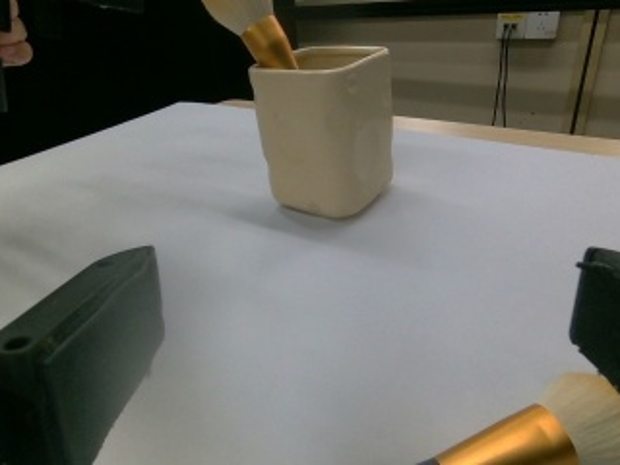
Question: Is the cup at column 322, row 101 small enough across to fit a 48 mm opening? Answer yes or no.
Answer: no

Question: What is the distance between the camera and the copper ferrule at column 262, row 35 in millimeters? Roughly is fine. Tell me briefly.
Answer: 284 mm.

